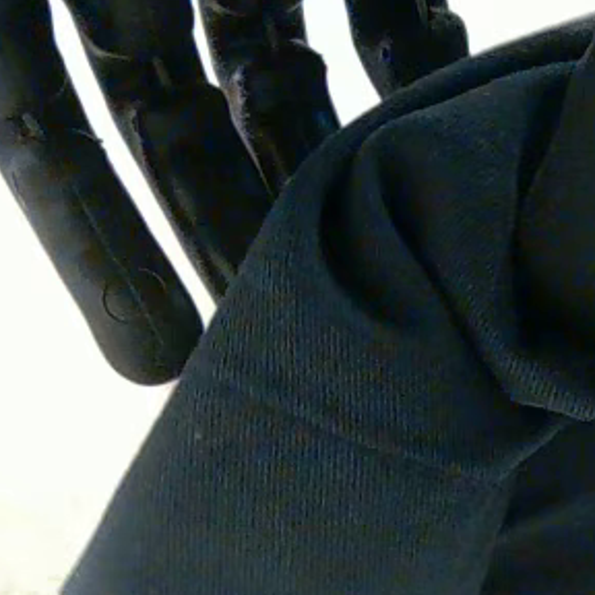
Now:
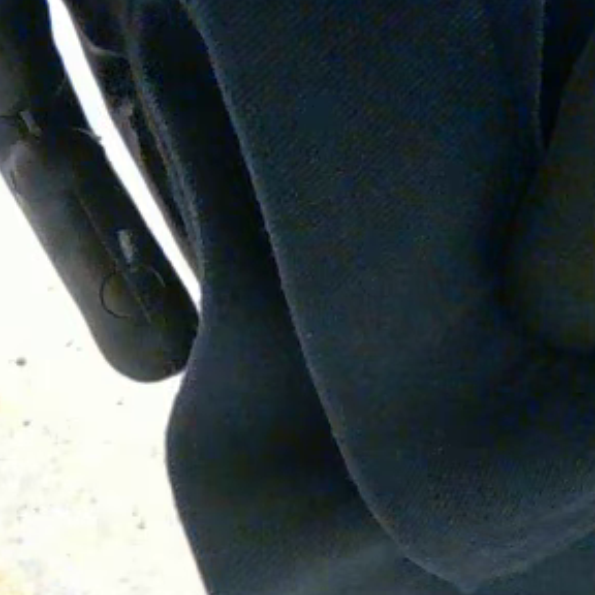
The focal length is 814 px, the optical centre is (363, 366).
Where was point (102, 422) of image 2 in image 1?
out of view
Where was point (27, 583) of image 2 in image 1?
out of view
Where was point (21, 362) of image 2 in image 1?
out of view
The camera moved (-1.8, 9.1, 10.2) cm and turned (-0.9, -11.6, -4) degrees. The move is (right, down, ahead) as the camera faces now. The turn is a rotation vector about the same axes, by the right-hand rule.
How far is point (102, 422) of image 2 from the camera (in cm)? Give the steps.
Match in image 1: out of view, so can't triangulate
Depth by eye ≈ 59.2 cm
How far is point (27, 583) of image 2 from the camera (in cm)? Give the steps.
Match in image 1: out of view, so can't triangulate
Depth by eye ≈ 54.9 cm
